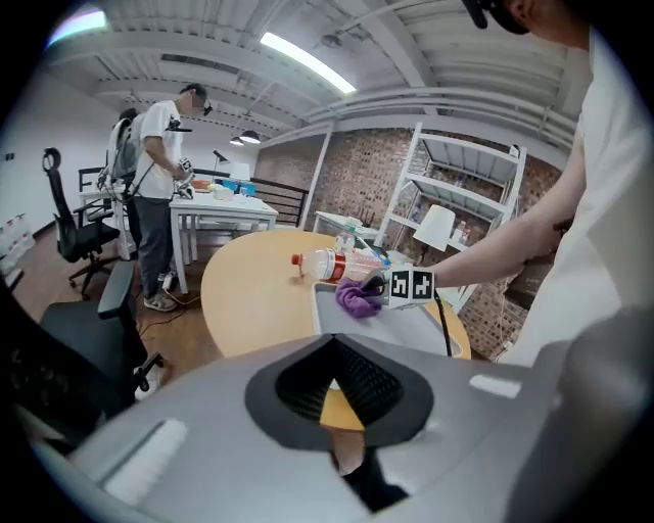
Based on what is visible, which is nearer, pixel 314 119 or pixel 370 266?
pixel 370 266

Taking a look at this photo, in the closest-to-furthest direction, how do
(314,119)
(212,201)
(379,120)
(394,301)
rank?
(394,301) < (212,201) < (379,120) < (314,119)

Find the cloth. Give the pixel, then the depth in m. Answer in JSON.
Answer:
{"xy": [358, 297], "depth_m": 0.372}

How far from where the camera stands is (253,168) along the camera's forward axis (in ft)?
15.538

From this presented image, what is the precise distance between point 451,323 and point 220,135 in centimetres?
648.1

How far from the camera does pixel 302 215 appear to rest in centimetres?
313.2

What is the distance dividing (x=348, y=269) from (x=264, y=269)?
260 mm

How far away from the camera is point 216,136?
11.202ft

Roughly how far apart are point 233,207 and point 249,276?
83.1cm

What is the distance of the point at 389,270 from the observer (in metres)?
0.309

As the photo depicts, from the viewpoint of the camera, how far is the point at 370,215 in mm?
2167

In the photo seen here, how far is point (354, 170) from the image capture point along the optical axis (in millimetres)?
2299

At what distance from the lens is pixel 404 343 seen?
31.1cm

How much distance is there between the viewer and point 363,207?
224.1cm

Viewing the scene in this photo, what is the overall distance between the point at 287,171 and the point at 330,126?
65.30 inches

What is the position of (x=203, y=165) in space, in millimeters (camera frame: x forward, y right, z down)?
(3671, -4015, -3015)

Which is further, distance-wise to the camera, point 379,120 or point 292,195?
point 292,195

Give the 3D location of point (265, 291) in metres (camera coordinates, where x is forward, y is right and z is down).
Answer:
(0.358, -0.157, 0.078)
